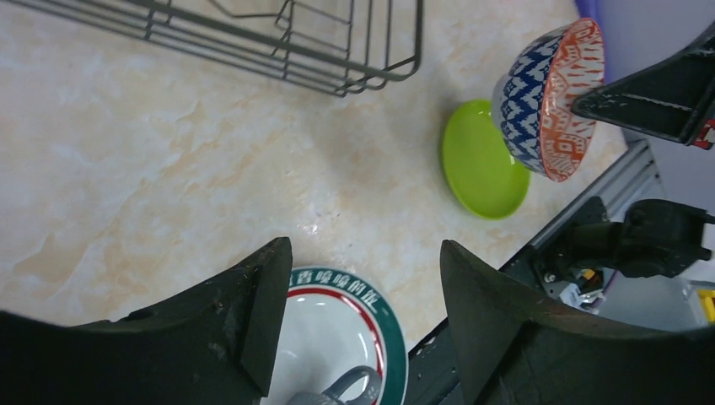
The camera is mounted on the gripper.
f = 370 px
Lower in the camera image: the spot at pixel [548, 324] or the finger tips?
The spot at pixel [548, 324] is lower in the camera image.
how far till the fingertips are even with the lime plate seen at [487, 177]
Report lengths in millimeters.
The lime plate seen at [487, 177] is 243 mm ahead.
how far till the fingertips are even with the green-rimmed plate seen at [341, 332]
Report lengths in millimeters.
The green-rimmed plate seen at [341, 332] is 48 mm ahead.
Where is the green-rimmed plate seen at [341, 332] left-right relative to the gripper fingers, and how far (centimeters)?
I'd say 2.2 cm to the left.
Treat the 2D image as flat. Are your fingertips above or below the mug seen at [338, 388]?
In the 2D image, the fingertips are above the mug seen at [338, 388].
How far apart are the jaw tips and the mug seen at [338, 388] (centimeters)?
Looks like 21.4 cm.
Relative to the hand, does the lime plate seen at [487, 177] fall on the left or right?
I'd say right.
